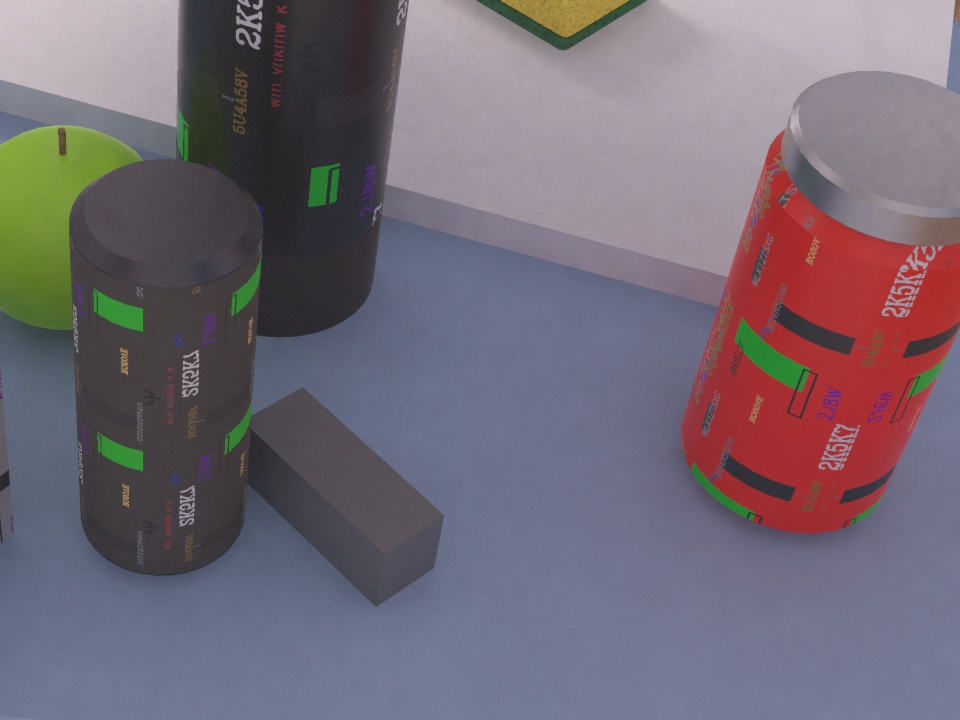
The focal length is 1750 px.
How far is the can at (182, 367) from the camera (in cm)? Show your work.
Physical span ≈ 5.1 cm
Opposite edges: (75, 367), (253, 367)
Span in pixels = 253 − 75 = 178 px
Depth = focal length × physical span / span in pixels = 1750 × 5.1 / 178 = 50.1 cm
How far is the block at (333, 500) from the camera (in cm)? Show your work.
Physical span ≈ 3.6 cm
Opposite edges: (302, 534), (377, 455)
Span in pixels = √((377 − 302)² + (534 − 455)²) = 109 px
Depth = focal length × physical span / span in pixels = 1750 × 3.6 / 109 = 57.8 cm
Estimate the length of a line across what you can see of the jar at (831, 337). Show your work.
Physical span ≈ 15.9 cm
Opposite edges: (771, 527), (915, 77)
Span in pixels = √((915 − 771)² + (527 − 77)²) = 472 px
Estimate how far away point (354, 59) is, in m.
0.56
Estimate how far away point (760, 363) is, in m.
0.56
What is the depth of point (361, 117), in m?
0.58
